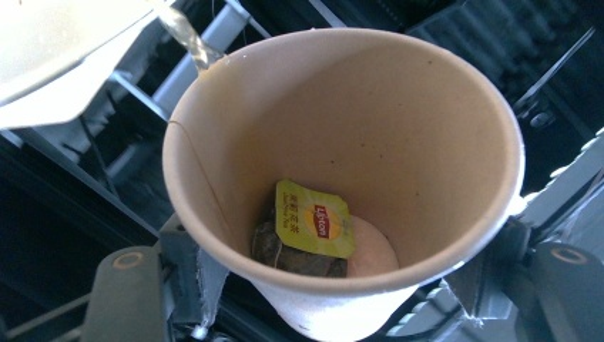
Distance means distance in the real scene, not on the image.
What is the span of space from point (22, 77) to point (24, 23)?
6.1cm

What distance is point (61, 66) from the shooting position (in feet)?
1.034

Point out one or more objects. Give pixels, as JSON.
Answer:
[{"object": "wet tea bag", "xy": [295, 247]}, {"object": "paper cup", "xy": [342, 177]}, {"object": "yellow tag", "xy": [314, 227]}]

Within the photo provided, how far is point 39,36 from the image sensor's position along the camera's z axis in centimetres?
26.5

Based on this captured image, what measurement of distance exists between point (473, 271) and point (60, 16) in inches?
13.99

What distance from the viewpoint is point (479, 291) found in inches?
2.98

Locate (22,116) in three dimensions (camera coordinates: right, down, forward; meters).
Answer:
(-0.292, -0.059, 0.322)

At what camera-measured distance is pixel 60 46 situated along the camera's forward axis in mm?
294

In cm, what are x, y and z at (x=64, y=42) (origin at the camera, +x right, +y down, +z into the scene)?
(-22.7, -12.5, 29.5)

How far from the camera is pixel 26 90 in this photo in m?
0.299

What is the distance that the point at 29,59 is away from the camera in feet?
0.899

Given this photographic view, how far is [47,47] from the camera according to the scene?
0.924 feet

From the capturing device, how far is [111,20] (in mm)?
328
